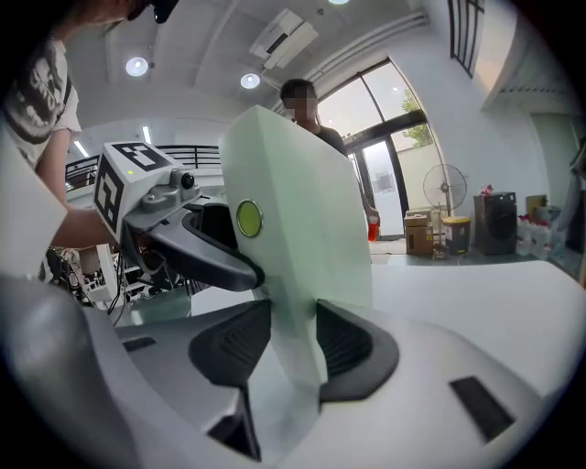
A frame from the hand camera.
<question>How much farther off is the spot at pixel (393,190) than the spot at pixel (415,238)? No need to be exact. Say it as you would aloud.</question>
<answer>seventy-six centimetres</answer>
<question>I'm wondering how far the spot at pixel (415,238) is from the spot at pixel (352,110). No need to be exact. Say it as you would aloud.</question>
<answer>three hundred thirty-four centimetres</answer>
<question>Answer this for the image: the spot at pixel (400,174) closer to the camera than the spot at pixel (350,123)? True or false?</question>
<answer>true</answer>
<question>How far into the scene is the spot at pixel (389,191), counting from the camera? No need to be exact. Say it as you would aloud.</question>
<answer>two hundred sixty-five centimetres</answer>
<question>i need the depth for the spot at pixel (352,110)
No need to be exact. Say it as you would aloud.</question>
<answer>two hundred sixty-eight centimetres</answer>
<question>Camera distance of the spot at pixel (360,134)? No need to be exact. Say it as you would aloud.</question>
<answer>two hundred seventy-one centimetres</answer>
